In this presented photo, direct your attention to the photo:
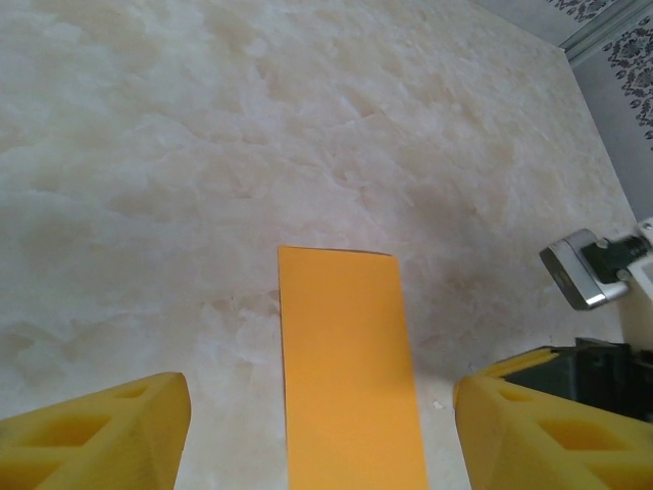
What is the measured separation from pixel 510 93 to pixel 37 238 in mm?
553

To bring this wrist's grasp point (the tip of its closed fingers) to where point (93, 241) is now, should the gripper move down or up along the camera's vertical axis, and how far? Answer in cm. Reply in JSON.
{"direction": "up", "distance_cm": 3.8}

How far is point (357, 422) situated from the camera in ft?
0.82

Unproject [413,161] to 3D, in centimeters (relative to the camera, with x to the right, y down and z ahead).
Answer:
(8.7, -8.0, 37.2)

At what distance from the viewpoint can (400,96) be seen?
0.40 metres

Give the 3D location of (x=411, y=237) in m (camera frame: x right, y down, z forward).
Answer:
(0.076, -0.009, 0.334)

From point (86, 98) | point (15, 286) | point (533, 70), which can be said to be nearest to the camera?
point (15, 286)

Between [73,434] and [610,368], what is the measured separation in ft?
0.76

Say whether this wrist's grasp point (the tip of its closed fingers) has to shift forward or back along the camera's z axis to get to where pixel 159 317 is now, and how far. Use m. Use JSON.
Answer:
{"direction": "forward", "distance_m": 0.120}

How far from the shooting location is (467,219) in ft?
1.25

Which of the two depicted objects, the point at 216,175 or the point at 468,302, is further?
the point at 468,302

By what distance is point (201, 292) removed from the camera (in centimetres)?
23.0

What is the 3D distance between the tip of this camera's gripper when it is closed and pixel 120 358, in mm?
145

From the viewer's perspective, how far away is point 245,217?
261 millimetres

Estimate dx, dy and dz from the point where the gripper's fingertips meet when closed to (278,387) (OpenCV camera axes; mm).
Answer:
(-25, 46, 139)

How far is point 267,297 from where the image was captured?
249mm

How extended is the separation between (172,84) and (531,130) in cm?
45.6

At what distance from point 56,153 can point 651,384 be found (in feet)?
1.04

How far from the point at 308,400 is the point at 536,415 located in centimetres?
18.5

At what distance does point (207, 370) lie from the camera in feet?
0.71

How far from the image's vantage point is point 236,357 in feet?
0.74

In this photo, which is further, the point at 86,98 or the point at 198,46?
the point at 198,46

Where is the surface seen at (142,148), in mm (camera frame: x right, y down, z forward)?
(-107, -60, 242)

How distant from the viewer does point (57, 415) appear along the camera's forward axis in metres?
0.07

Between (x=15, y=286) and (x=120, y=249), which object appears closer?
(x=15, y=286)

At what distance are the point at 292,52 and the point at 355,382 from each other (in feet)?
0.88

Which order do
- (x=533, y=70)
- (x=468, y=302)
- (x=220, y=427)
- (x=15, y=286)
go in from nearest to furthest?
1. (x=15, y=286)
2. (x=220, y=427)
3. (x=468, y=302)
4. (x=533, y=70)
